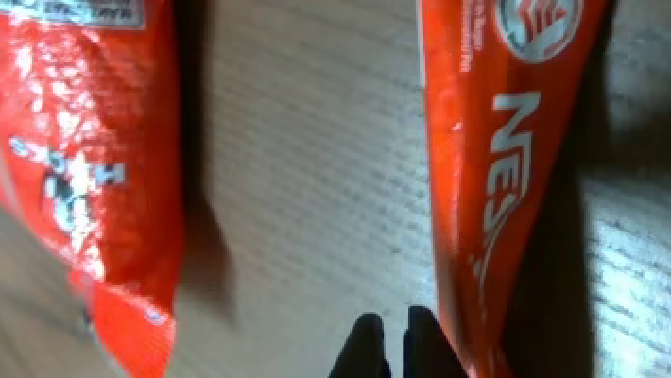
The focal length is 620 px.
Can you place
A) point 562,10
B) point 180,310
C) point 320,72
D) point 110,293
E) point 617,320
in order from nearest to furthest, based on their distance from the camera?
point 562,10 < point 617,320 < point 320,72 < point 110,293 < point 180,310

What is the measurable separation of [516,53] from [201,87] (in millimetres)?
95

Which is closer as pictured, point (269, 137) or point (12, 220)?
point (269, 137)

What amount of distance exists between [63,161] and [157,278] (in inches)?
1.58

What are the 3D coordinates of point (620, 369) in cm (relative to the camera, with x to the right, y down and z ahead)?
(5.3, 3.4, 11.3)

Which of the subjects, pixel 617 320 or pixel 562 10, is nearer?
pixel 562 10

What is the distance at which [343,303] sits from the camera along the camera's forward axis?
15.4 centimetres

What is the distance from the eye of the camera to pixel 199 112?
162 mm

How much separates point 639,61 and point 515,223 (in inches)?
1.28

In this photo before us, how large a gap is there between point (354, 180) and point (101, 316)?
0.10m

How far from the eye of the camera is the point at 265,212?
0.16 m

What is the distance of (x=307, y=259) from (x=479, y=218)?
0.228 feet

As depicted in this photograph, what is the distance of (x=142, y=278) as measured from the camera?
0.17 m

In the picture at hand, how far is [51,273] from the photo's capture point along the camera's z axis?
0.25m

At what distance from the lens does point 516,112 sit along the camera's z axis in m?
0.09

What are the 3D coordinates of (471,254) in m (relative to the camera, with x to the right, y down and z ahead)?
(0.022, 0.010, 0.098)

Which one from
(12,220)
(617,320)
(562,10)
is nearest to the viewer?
(562,10)

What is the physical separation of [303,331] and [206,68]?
0.07 meters

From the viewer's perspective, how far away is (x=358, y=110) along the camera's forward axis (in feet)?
0.42

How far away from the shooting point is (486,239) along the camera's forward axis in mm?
98

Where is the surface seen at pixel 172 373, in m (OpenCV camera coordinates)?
(-0.055, 0.063, 0.221)

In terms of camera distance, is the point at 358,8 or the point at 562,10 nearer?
the point at 562,10

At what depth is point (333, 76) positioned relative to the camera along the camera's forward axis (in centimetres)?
13.1
